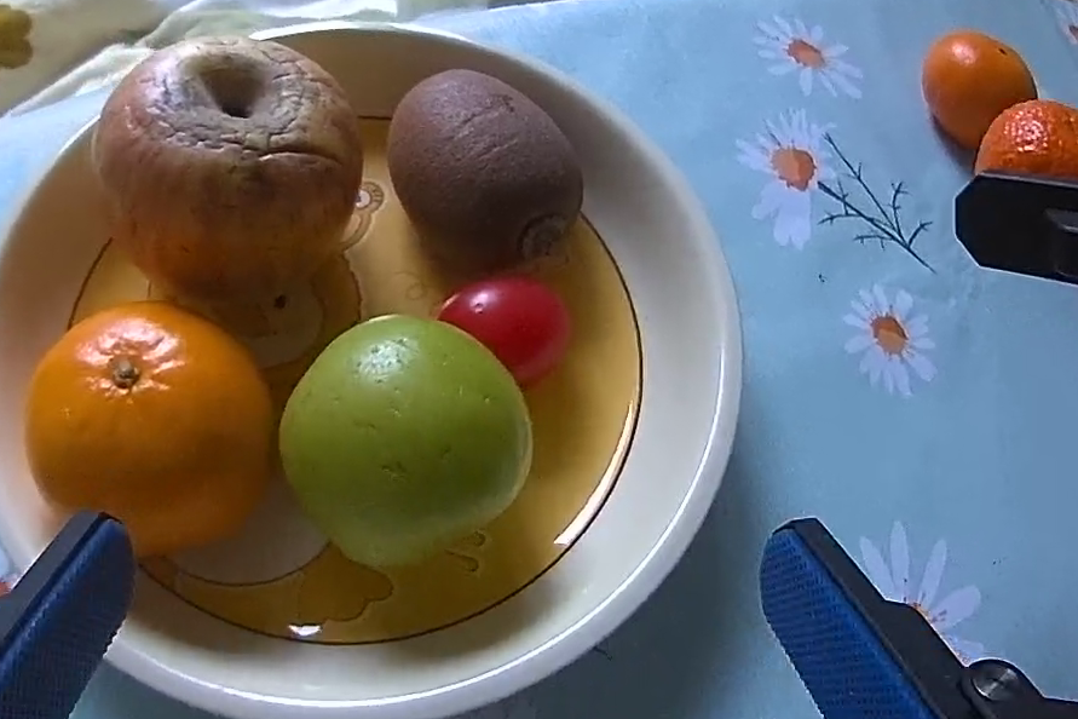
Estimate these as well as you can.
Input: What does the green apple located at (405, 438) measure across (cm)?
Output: About 5.0 centimeters across.
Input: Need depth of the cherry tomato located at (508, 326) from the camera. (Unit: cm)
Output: The cherry tomato located at (508, 326) sits about 17.8 centimeters away.
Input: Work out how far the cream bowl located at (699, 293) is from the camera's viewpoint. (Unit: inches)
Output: About 7.3 inches.
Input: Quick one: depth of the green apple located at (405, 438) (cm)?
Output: About 13.9 centimeters from the camera.
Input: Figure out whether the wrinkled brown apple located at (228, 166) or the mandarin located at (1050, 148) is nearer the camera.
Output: The mandarin, by the look of it.
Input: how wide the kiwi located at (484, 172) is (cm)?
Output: It measures about 4.8 centimeters.
